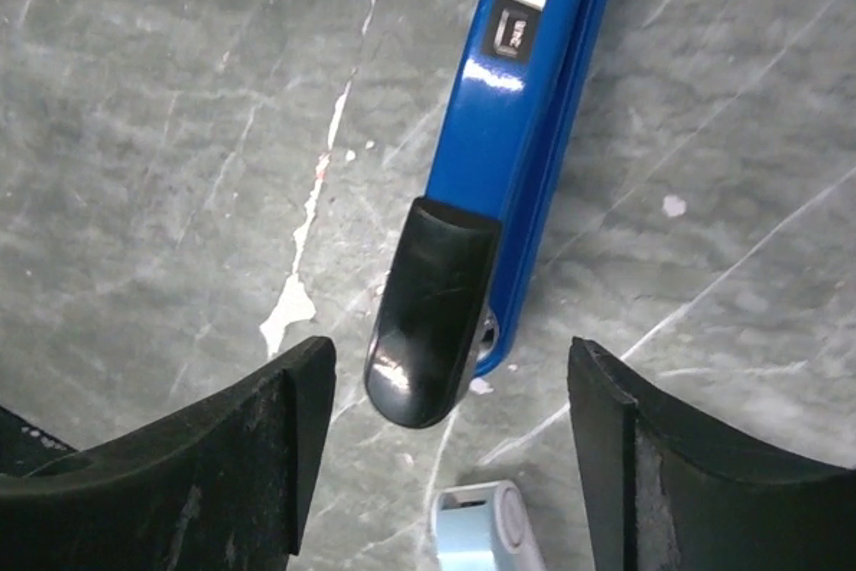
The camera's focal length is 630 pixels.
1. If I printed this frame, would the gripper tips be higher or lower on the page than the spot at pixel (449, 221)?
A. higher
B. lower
B.
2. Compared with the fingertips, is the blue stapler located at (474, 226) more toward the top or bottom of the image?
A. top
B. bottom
A.
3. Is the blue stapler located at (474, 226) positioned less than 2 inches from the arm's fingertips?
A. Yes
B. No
A.
